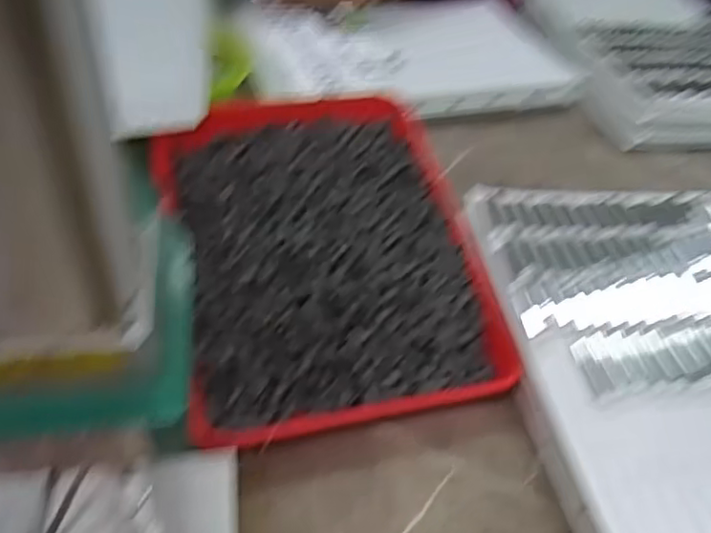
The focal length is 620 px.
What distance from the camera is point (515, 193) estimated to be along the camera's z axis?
69.4cm

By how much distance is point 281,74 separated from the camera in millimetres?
905

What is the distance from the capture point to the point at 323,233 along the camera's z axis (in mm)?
591

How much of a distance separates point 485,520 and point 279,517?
0.160 metres

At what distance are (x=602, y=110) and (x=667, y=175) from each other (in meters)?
0.139

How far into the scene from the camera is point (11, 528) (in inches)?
15.75

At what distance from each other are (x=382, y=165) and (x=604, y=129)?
46.6 cm

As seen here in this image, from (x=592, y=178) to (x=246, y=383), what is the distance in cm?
62.4

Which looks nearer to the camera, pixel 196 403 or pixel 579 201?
pixel 196 403

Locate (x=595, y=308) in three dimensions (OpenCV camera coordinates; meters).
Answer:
(0.225, 0.039, 0.576)

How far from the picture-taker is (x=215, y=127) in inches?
28.31

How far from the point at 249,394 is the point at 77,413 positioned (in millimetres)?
297

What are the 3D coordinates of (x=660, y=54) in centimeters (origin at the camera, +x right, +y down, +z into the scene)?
(51.6, -35.7, 104.1)

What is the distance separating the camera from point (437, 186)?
2.239 feet

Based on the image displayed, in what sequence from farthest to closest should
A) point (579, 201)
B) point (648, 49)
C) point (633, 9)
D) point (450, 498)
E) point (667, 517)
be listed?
1. point (633, 9)
2. point (648, 49)
3. point (579, 201)
4. point (450, 498)
5. point (667, 517)

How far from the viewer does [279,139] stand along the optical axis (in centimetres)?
67.6

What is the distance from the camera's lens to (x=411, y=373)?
1.766ft

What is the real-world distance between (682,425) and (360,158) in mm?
396

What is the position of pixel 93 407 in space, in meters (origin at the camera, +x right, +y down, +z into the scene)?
(-0.098, 0.053, 0.231)

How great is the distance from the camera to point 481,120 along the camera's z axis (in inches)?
37.88

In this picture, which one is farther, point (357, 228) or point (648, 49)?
point (648, 49)

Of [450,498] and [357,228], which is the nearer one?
[450,498]

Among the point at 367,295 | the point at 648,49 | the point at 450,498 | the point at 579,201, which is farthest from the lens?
the point at 648,49
